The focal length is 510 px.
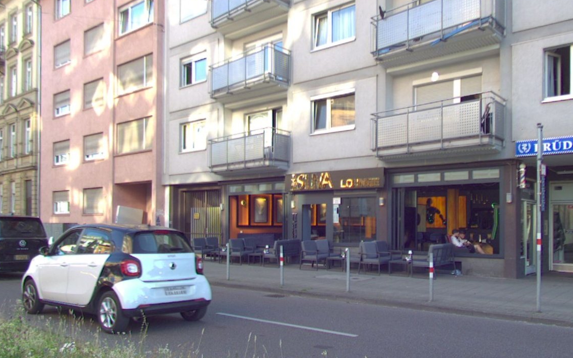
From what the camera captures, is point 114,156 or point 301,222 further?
point 114,156

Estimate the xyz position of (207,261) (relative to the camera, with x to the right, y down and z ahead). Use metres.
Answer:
(-1.11, 1.13, 7.08)

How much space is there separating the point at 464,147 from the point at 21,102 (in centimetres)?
3008

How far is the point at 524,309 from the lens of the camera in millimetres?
8731

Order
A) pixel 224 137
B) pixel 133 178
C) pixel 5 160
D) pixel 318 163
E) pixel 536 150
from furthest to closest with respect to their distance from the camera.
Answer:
pixel 5 160, pixel 133 178, pixel 224 137, pixel 318 163, pixel 536 150

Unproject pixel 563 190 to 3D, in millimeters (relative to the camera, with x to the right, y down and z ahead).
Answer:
(8384, 351, 15185)

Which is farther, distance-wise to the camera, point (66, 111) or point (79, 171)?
point (66, 111)

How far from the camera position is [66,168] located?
29763 mm

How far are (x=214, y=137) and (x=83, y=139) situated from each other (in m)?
11.5

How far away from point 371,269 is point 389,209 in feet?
6.45

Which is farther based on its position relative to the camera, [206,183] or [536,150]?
[206,183]

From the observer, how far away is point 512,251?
13.0 m

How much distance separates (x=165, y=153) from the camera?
76.1 feet

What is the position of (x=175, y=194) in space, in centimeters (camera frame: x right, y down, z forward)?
(-502, 73, 2308)

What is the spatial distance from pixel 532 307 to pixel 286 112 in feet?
39.2

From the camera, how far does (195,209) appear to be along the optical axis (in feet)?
77.6

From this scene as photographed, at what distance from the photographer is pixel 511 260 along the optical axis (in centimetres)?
1308

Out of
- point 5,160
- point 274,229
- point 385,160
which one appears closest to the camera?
point 385,160

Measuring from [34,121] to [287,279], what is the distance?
82.4ft

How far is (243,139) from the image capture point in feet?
60.5

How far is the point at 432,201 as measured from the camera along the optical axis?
845 inches

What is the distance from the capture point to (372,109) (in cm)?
1595

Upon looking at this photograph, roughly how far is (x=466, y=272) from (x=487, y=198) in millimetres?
5437
